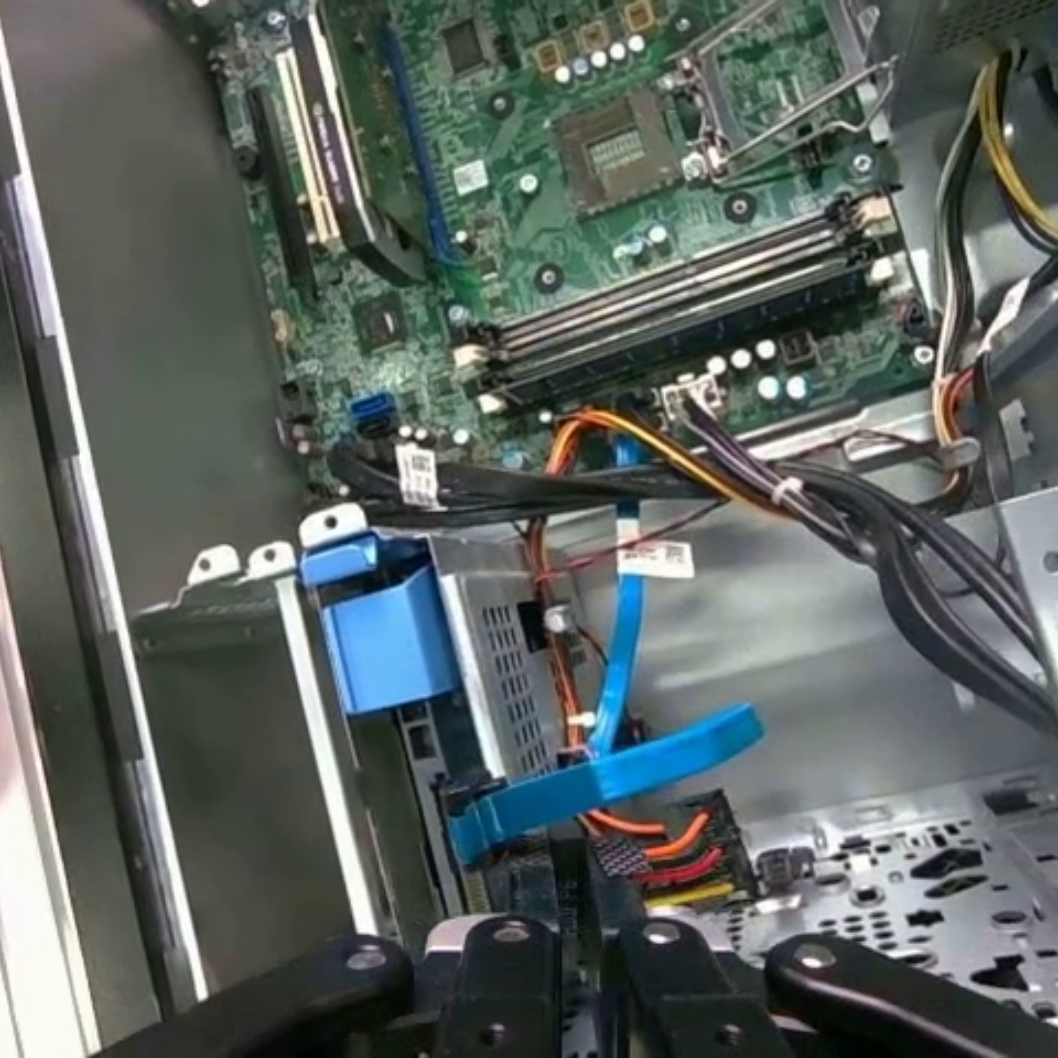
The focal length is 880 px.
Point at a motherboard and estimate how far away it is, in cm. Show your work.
Pixel: (532, 210)
Edge pixels: (261, 257), (878, 152)
Apparent size = sqrt((878 - 261)^2 + (257 - 152)^2) = 626 px
Physical size ≈ 24.9 cm
Distance = focal length * physical size / apparent size = 880 * 24.9 / 626 = 35.0 cm
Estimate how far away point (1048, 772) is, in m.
0.30
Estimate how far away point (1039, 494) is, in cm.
16.0
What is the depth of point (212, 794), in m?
0.25
